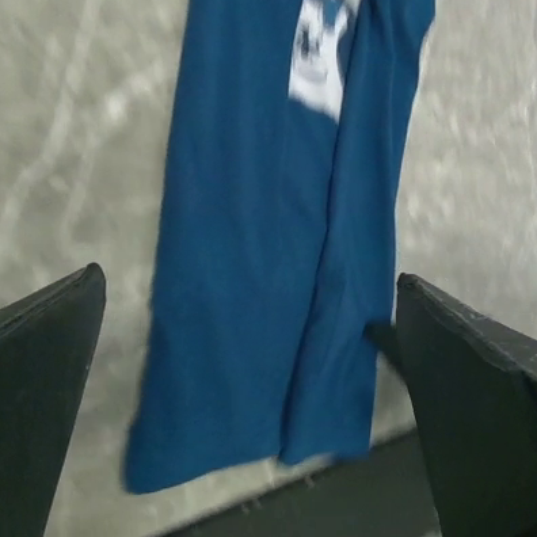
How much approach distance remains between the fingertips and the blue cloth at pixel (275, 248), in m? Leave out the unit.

0.145

